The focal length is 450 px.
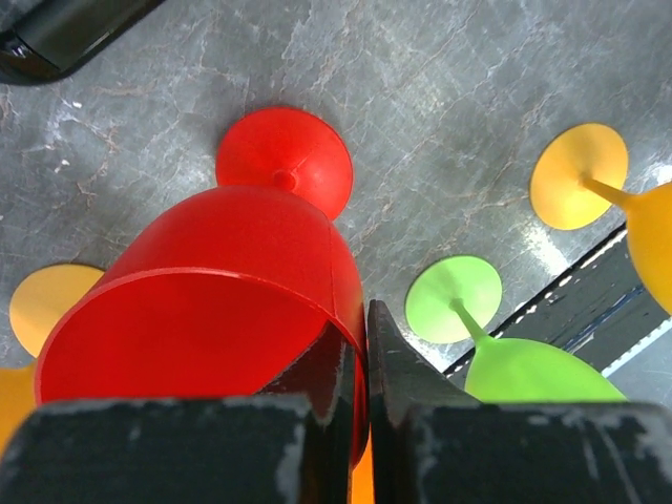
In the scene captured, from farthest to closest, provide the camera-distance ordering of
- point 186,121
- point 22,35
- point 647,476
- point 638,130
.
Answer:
point 638,130
point 186,121
point 22,35
point 647,476

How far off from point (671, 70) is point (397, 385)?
31.9 centimetres

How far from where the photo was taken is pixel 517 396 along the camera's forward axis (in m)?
0.198

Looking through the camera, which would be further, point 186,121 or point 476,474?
point 186,121

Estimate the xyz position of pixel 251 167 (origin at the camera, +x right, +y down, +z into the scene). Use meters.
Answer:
(-0.045, -0.045, 0.247)

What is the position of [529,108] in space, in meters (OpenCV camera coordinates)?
(0.121, -0.089, 0.273)

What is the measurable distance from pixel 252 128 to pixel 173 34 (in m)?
0.057

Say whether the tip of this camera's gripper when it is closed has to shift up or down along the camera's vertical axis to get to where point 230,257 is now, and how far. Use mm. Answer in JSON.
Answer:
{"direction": "up", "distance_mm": 18}

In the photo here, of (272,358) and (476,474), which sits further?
(272,358)

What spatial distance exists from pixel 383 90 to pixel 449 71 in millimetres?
40

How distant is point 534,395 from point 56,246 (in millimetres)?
263

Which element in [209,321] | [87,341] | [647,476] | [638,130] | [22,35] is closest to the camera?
[647,476]

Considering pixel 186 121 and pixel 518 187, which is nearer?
pixel 186 121

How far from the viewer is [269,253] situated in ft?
0.345

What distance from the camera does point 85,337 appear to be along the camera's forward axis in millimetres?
127

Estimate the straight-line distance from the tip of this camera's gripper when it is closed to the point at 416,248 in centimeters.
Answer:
16.3

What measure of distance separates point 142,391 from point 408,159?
0.196m

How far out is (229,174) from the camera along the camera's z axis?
0.825 feet

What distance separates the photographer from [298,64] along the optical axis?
243mm

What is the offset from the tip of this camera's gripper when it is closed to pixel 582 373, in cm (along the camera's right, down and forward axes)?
(10.4, 3.8, 5.3)

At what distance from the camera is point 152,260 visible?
0.100m

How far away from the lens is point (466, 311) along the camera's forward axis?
1.024 feet

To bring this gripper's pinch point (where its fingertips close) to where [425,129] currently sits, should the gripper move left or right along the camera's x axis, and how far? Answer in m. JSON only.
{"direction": "right", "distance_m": 0.044}

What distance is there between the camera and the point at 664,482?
2.8cm

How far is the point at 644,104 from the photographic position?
11.18 inches

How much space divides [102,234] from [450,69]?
220 millimetres

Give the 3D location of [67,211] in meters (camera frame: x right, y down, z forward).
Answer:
(-0.145, -0.022, 0.258)
